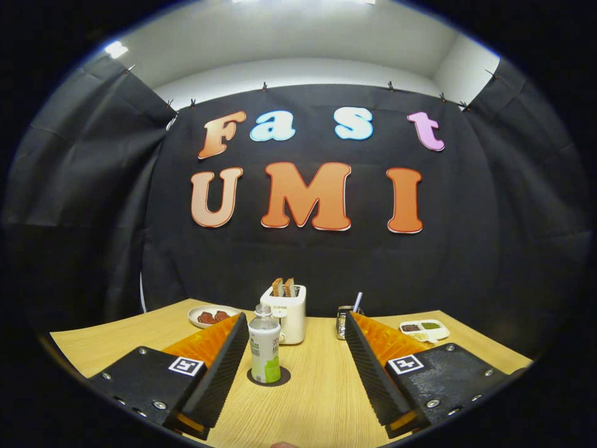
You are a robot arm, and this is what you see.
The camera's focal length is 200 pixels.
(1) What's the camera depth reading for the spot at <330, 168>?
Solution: Approximately 75 centimeters.
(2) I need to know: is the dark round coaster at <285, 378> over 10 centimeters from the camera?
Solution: Yes.
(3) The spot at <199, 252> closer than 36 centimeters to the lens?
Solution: No.
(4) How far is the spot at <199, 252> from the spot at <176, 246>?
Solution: Approximately 16 centimeters.
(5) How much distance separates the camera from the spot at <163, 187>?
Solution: Approximately 94 centimeters.
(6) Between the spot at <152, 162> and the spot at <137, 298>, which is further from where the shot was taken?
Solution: The spot at <152, 162>.
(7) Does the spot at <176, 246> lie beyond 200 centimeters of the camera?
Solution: No.
